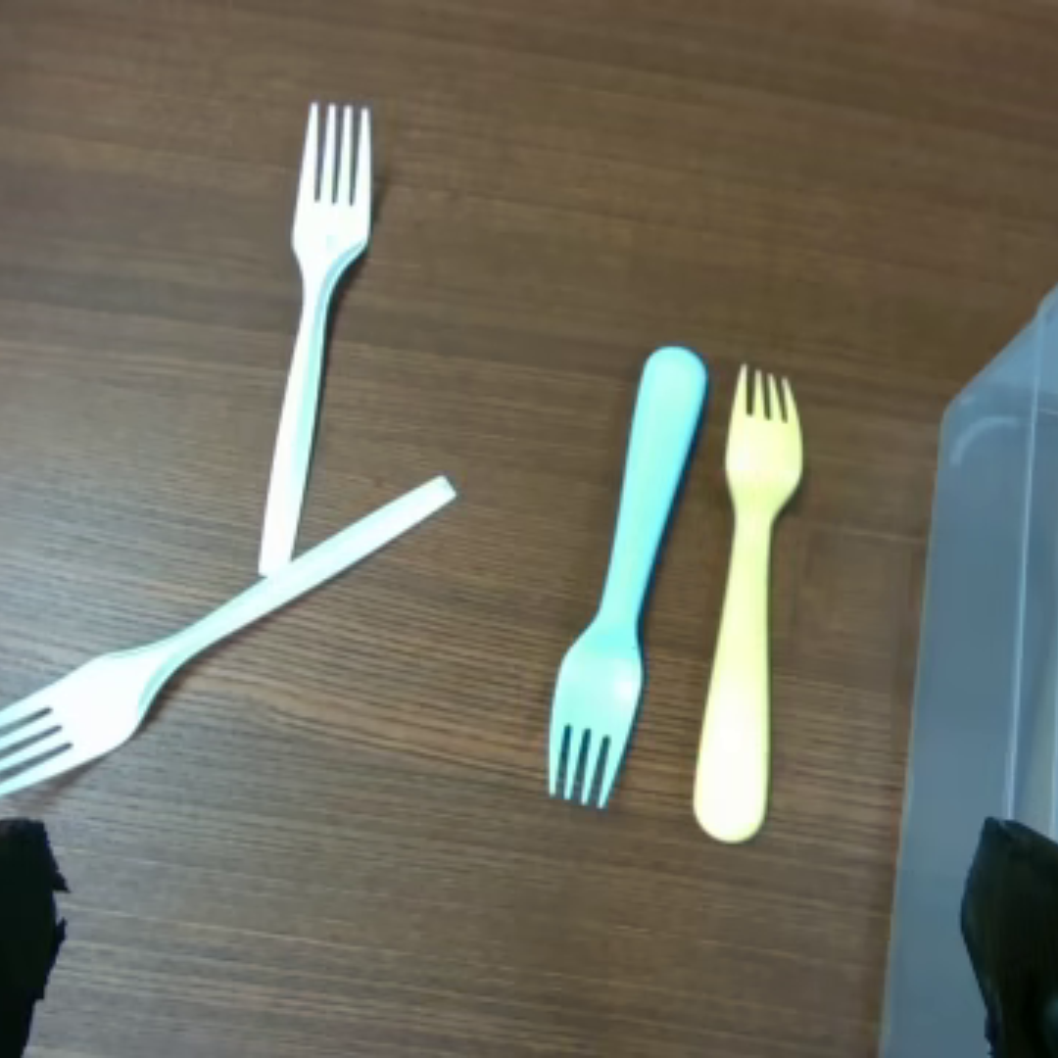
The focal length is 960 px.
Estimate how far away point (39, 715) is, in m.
0.281
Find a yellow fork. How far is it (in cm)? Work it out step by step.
Location: (765, 424)
Endpoints: (727, 842), (772, 376)
Size in the image = sqrt((772 - 727)**2 + (842 - 376)**2) = 468 px
Real size ~ 15.8 cm
Distance from the camera = focal length * real size / size in the image = 960 * 15.8 / 468 = 32.4 cm
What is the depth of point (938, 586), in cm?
31.3
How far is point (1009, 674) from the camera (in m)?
0.254
